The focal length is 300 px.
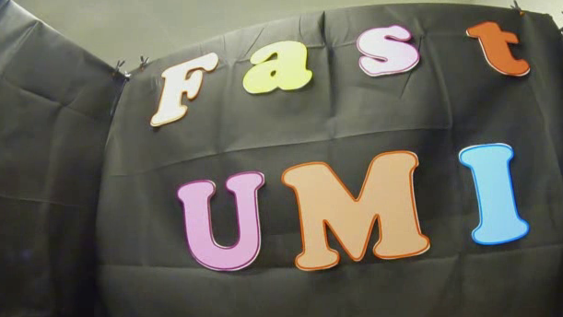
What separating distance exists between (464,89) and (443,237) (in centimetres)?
47.0

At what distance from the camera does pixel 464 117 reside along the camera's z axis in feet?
2.15

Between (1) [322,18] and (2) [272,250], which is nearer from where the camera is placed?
(2) [272,250]

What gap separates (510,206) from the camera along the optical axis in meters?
0.53

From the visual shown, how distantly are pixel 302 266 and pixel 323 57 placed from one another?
27.58 inches

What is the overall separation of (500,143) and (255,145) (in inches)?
26.15

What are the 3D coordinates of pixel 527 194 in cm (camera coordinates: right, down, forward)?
(59.7, 7.0, 52.5)

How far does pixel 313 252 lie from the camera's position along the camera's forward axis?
670 mm

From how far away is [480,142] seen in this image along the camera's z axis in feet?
2.02

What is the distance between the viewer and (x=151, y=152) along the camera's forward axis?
38.51 inches

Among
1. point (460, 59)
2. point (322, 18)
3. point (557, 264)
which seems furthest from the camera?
point (322, 18)

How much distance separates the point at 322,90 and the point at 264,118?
0.613 ft

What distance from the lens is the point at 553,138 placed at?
0.54 m

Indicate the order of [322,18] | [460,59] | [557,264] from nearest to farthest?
[557,264], [460,59], [322,18]

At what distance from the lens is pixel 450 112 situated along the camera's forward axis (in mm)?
672

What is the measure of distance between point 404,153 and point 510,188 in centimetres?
28.9

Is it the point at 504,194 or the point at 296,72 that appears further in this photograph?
the point at 296,72

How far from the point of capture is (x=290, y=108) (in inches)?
33.04

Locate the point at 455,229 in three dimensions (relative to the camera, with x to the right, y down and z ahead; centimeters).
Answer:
(40.4, 17.8, 57.2)

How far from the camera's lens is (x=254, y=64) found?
0.96 meters

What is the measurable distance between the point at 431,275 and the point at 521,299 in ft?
0.87

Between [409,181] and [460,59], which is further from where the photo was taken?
[460,59]

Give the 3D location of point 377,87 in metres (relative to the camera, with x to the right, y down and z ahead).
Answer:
(0.256, -0.238, 0.774)
